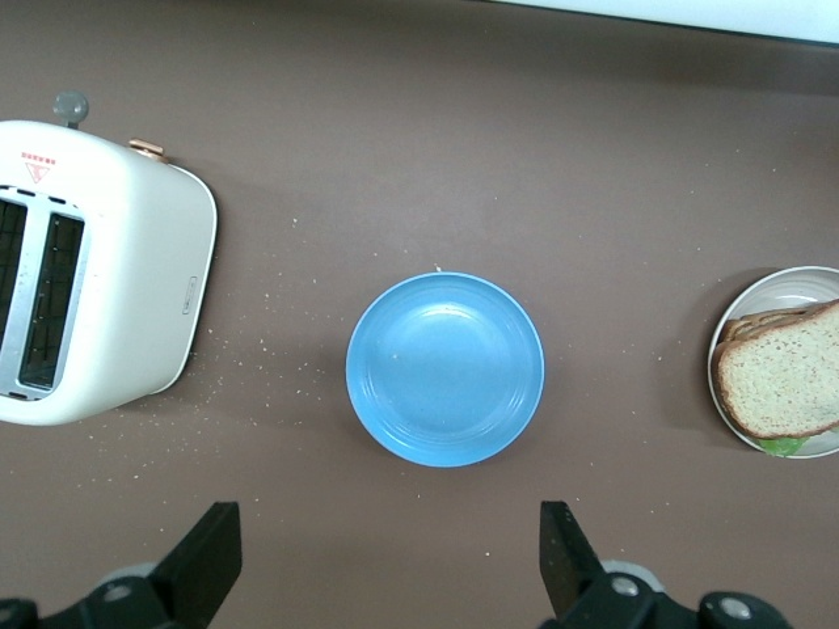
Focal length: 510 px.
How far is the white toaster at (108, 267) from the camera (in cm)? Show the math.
Real size ~ 20.6 cm
Edge pixels: (108, 142), (108, 409)
Apparent size = 409 - 142 = 267 px
Depth = focal length * real size / apparent size = 510 * 20.6 / 267 = 39.3 cm
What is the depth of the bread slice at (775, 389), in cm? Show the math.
Real size ~ 11.8 cm
Edge pixels: (775, 321), (775, 438)
Apparent size = 438 - 321 = 117 px
Depth = focal length * real size / apparent size = 510 * 11.8 / 117 = 51.4 cm
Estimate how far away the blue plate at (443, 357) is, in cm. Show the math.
Real size ~ 19.8 cm
Edge pixels: (346, 369), (543, 369)
Apparent size = 543 - 346 = 197 px
Depth = focal length * real size / apparent size = 510 * 19.8 / 197 = 51.3 cm
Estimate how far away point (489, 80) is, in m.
0.51
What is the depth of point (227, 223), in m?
0.52
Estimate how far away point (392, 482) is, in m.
0.54
